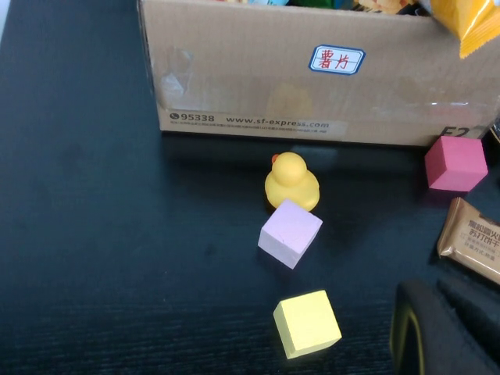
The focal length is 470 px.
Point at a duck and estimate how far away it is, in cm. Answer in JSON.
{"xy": [291, 181], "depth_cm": 40.6}
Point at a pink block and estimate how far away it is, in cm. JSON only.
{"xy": [455, 163], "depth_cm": 43.0}
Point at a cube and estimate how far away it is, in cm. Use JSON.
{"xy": [305, 318], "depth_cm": 34.5}
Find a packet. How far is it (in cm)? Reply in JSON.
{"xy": [469, 240], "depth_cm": 41.4}
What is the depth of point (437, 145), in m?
0.45
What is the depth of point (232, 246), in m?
0.41
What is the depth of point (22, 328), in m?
0.36
